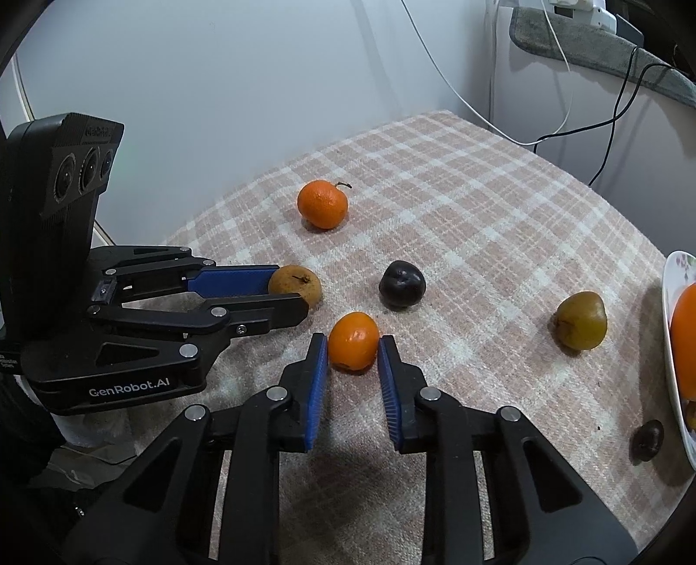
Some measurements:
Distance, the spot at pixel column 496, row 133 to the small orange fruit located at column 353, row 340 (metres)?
0.492 m.
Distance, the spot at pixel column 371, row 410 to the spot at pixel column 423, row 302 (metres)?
0.066 m.
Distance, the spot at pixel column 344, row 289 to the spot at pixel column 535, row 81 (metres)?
0.443 m.
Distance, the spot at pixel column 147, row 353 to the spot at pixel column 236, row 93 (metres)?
0.249 m.
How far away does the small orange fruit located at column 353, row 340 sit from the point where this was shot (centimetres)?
11.9 cm.
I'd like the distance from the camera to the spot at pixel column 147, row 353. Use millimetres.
74 mm.
